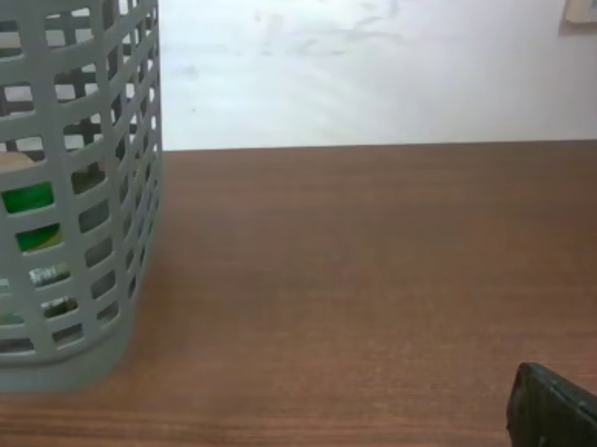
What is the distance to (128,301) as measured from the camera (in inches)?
12.26

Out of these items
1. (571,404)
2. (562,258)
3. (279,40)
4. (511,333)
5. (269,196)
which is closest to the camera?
(571,404)

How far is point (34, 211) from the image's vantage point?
22.1 centimetres

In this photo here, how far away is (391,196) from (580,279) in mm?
181

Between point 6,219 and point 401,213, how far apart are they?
35.7 centimetres

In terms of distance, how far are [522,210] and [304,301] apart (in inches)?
9.79

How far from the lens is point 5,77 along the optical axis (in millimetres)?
181

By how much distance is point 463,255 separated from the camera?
43.1cm

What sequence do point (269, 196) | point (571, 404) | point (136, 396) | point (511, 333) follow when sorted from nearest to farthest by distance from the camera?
1. point (571, 404)
2. point (136, 396)
3. point (511, 333)
4. point (269, 196)

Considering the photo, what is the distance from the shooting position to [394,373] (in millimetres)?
321

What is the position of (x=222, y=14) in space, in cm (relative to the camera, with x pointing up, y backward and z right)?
(23.0, -53.7, -8.4)

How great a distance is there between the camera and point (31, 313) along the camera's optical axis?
0.826 ft

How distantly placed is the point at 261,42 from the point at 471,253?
0.320 metres

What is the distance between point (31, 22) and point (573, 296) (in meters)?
0.391

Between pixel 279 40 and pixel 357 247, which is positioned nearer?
pixel 357 247

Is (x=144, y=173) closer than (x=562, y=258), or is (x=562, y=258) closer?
(x=144, y=173)

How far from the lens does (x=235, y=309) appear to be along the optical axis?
36.7 centimetres

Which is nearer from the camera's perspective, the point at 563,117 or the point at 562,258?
the point at 562,258

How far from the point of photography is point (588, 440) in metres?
0.075

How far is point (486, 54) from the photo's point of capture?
581 mm

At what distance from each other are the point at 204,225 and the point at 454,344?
239mm

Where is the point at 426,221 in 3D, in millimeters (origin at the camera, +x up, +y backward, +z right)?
(3, -476, 117)

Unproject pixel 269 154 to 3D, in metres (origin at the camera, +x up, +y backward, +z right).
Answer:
(0.083, -0.602, -0.037)
